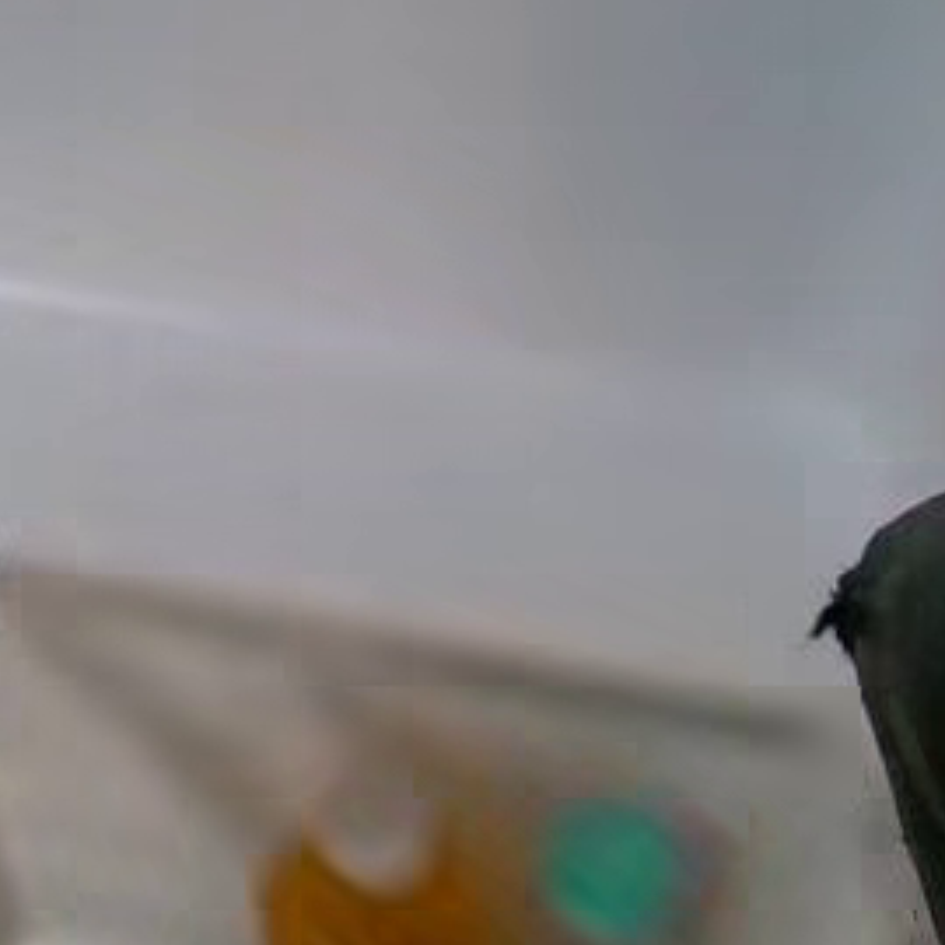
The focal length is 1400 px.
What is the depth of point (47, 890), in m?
0.432
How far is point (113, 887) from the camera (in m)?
0.417
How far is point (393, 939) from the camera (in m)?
0.344
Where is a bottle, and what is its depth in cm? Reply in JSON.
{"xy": [376, 901], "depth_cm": 34.1}
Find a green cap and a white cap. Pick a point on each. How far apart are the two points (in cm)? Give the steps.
Green cap: at (617, 866), depth ~ 31.5 cm
White cap: at (376, 824), depth ~ 34.0 cm
Offset in the image plane ~ 5.3 cm
Depth offset = 34.0 - 31.5 = 2.5 cm
Total distance = sqrt(offset in the image plane**2 + depth offset**2) = sqrt(5.3**2 + 2.5**2) = 5.9 cm
